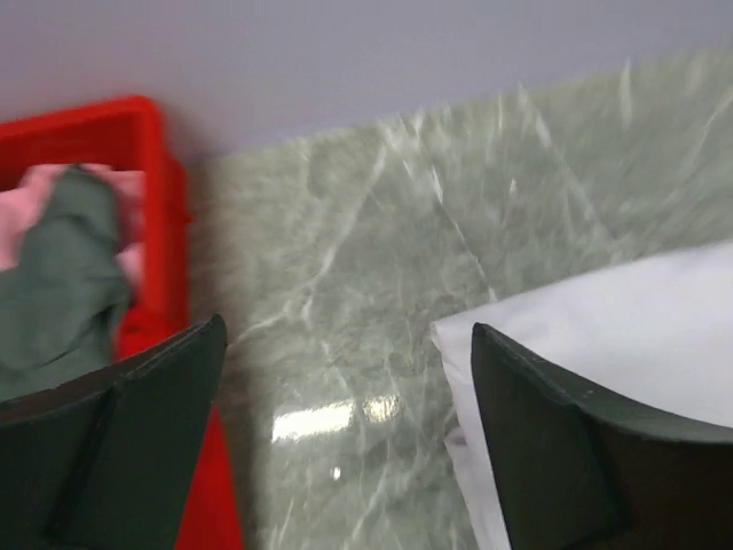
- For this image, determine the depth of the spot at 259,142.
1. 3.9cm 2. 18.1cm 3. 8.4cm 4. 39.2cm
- 4
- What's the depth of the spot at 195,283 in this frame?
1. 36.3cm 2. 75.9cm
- 1
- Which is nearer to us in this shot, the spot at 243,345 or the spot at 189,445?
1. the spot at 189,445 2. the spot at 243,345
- 1
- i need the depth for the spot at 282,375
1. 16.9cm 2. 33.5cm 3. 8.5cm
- 2
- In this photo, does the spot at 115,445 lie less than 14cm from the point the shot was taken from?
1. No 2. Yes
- 2
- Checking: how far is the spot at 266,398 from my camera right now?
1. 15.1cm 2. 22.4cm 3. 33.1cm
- 3
